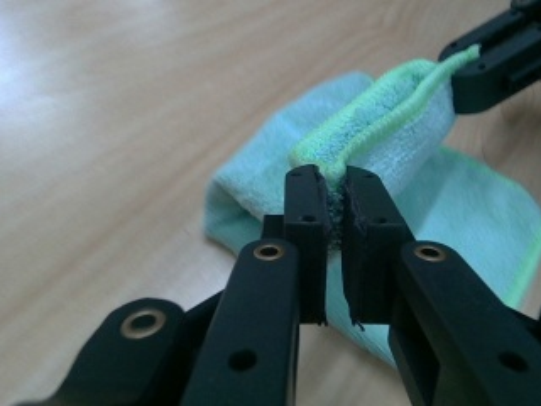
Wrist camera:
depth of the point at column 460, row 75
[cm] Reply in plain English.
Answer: Relative to the camera, the point at column 460, row 75 sits at a depth of 14.1 centimetres.
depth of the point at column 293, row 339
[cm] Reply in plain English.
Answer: Relative to the camera, the point at column 293, row 339 sits at a depth of 5.7 centimetres.
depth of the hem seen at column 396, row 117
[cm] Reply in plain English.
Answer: Relative to the camera, the hem seen at column 396, row 117 sits at a depth of 12.7 centimetres.
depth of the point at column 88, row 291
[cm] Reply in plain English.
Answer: Relative to the camera, the point at column 88, row 291 sits at a depth of 15.5 centimetres.
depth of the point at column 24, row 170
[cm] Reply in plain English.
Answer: Relative to the camera, the point at column 24, row 170 sits at a depth of 19.1 centimetres.
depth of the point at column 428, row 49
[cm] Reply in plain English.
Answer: Relative to the camera, the point at column 428, row 49 sits at a depth of 27.8 centimetres.
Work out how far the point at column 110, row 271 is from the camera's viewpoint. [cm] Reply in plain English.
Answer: From the lens, the point at column 110, row 271 is about 16.1 centimetres away.
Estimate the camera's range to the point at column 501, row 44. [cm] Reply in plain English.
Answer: The z-distance from the camera to the point at column 501, row 44 is 14.3 centimetres.
